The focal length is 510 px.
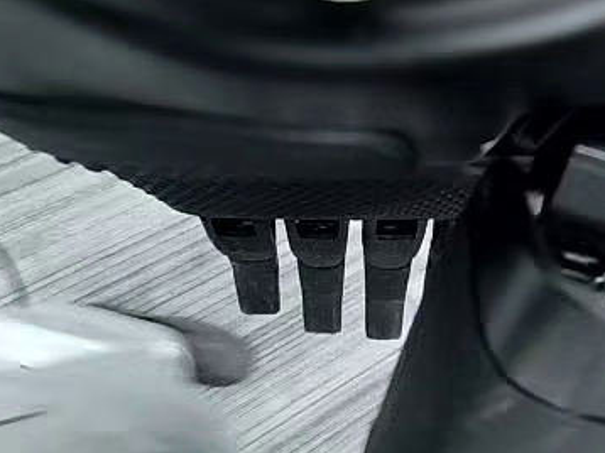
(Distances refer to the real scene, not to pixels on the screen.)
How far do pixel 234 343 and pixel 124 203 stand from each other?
0.19m

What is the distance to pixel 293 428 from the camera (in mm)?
563

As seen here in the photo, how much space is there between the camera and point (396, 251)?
13.9cm

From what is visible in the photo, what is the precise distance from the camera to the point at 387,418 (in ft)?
0.27

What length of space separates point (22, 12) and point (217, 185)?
3.9 cm

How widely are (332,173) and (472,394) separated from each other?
34 mm

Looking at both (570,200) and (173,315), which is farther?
(173,315)

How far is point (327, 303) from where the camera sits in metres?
0.18

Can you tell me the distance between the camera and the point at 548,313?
0.05m

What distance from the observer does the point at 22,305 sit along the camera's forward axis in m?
0.54

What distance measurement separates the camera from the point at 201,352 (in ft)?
1.84

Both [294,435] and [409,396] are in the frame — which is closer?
[409,396]

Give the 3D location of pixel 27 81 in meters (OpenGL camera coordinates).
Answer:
(-0.027, 0.014, -0.059)

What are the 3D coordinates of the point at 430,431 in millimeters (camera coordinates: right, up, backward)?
(18, -29, -68)

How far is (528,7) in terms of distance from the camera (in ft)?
0.15

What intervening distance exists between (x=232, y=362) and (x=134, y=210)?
193mm

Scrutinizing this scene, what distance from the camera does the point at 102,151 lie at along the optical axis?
68 millimetres

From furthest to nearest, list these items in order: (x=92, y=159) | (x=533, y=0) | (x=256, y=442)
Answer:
1. (x=256, y=442)
2. (x=92, y=159)
3. (x=533, y=0)

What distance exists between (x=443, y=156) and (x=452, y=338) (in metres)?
0.02

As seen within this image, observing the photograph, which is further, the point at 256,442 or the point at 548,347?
the point at 256,442

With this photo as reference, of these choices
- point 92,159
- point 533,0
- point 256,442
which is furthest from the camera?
point 256,442

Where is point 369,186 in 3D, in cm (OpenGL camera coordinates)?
(1.1, 0.6, -8.4)
